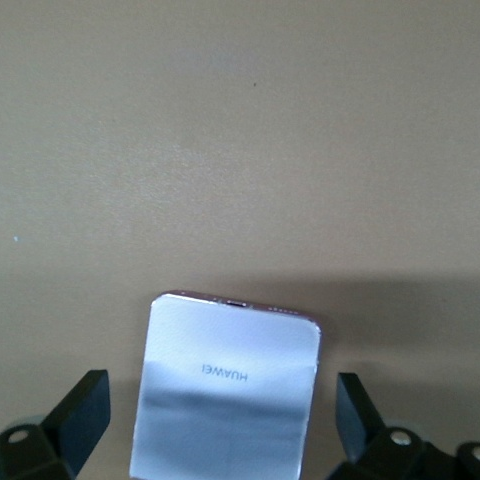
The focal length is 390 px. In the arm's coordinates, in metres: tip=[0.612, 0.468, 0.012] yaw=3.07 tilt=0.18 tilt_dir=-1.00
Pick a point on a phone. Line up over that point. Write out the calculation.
Phone: pixel (226, 385)
Going straight down, the gripper lands at: (227, 382)
Error right in the image: about 0.000 m
Error up in the image: about -0.001 m
Image right, in the arm's axes = (cos(yaw), sin(yaw)) = (cos(3.07), sin(3.07)) = (-0.997, 0.072)
Image up, in the arm's axes = (-sin(yaw), cos(yaw)) = (-0.072, -0.997)
Move = error right * image right + error up * image up = 0.000 * (-0.997, 0.072) + (-0.001) * (-0.072, -0.997) = (0.000, 0.001) m
Target = tip + move = (0.612, 0.468) + (0.000, 0.001) = (0.612, 0.469) m
Length of the move = sqrt(0.000^2 + 0.001^2) = 0.001 m
Lined up to begin with (within 0.02 m)? 0.001 < 0.02, so yes
